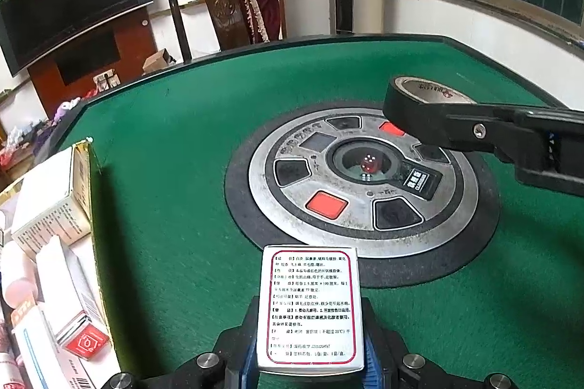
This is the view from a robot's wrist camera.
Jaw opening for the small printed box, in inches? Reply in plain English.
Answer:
Around 1.3 inches across.
